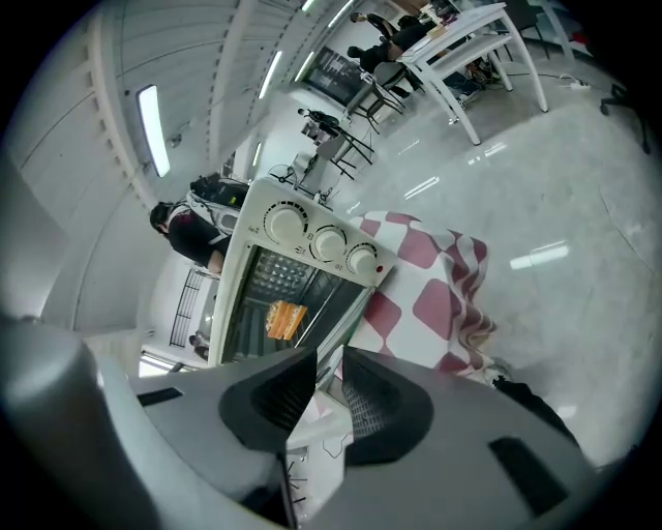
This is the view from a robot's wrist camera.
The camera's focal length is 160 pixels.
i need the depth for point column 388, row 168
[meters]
1.70
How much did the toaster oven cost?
Can't tell from the photo.
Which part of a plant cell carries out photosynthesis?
The chloroplast.
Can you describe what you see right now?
A gripper is reaching toward a small oven with three knobs and food inside, beside a checked cloth, in a bright room with people, chairs and a table in the background.
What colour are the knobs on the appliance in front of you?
White.
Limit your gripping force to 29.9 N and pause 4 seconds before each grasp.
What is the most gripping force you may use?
The most I may use is 29.9 N.
